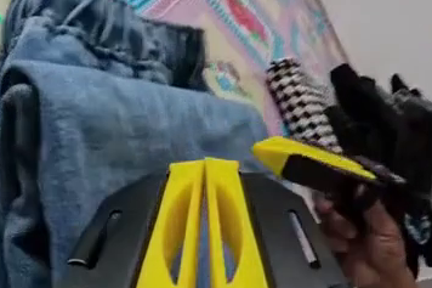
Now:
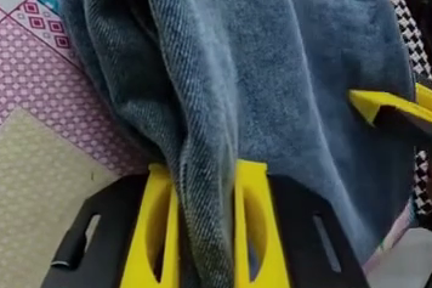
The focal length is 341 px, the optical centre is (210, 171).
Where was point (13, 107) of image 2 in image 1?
out of view
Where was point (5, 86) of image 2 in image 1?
out of view
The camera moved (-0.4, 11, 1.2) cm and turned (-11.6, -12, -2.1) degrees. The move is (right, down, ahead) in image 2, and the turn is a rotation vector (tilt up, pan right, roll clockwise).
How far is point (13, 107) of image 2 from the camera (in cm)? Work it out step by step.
In image 1: out of view, so can't triangulate
Estimated depth ≈ 14.5 cm
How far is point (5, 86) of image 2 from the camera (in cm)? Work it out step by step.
In image 1: out of view, so can't triangulate
Estimated depth ≈ 14.3 cm
